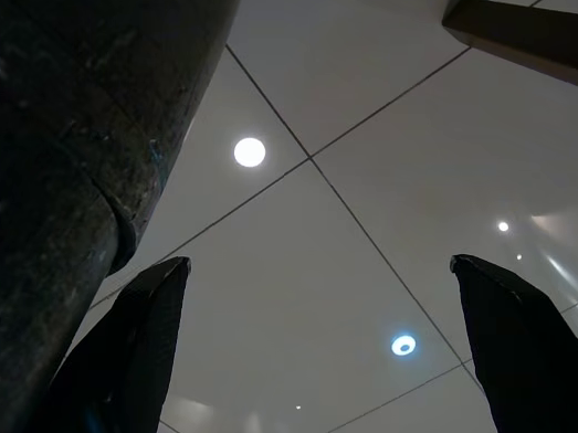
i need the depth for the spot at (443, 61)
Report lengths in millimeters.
607 mm or so.
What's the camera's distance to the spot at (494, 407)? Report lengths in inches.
Looks like 3.7 in.
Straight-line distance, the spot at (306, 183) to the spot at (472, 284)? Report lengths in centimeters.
It's about 61.2 cm.
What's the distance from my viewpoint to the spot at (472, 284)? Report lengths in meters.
0.107 m.
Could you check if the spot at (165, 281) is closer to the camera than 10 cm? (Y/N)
Y.
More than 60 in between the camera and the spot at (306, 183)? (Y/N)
N.
